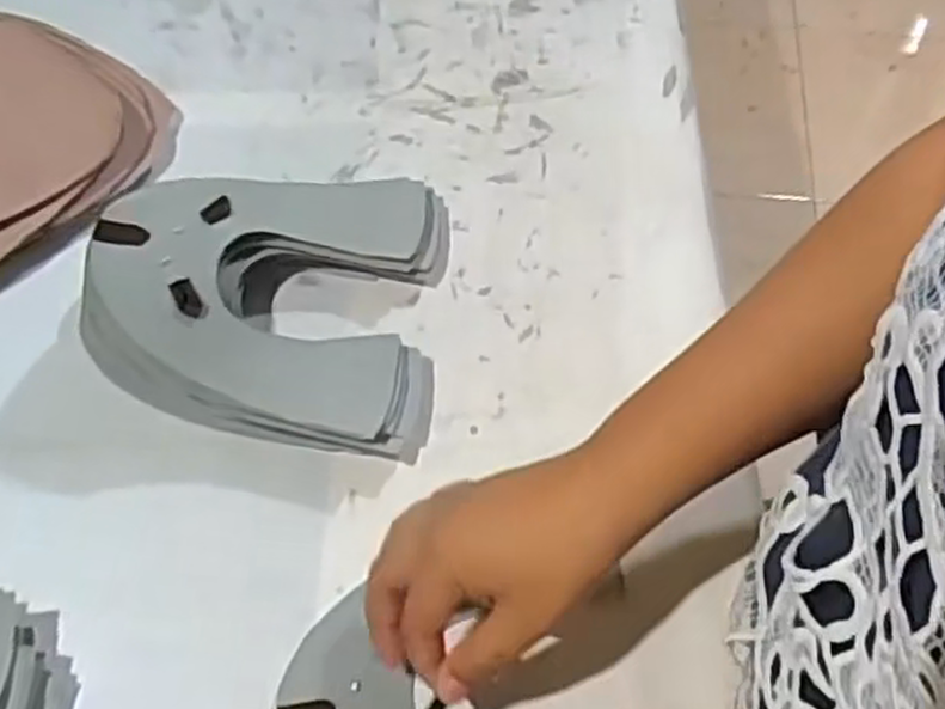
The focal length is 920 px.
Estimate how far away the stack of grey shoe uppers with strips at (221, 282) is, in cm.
49.5
